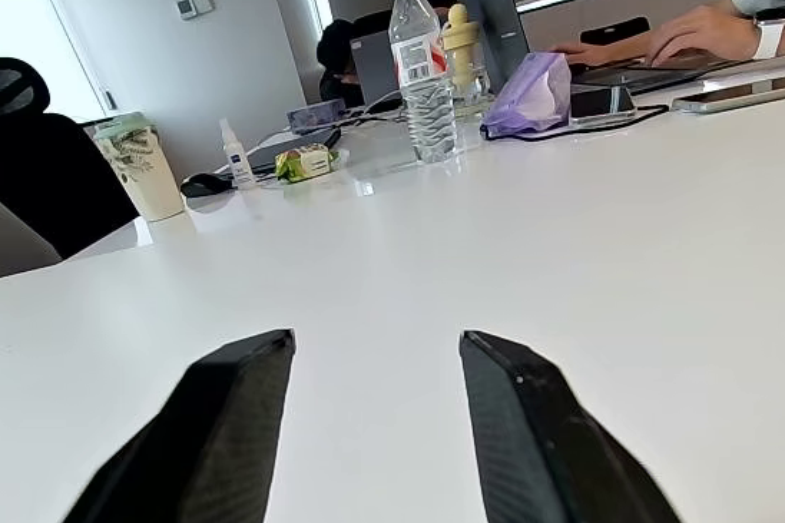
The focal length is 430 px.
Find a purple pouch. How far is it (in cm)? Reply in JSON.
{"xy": [529, 96], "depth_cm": 58.7}
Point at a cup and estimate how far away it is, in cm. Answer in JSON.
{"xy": [142, 169], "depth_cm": 64.1}
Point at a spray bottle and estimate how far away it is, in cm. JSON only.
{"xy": [232, 149], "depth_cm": 73.5}
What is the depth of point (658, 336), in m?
0.199
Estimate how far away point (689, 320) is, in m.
0.203
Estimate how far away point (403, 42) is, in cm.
53.8
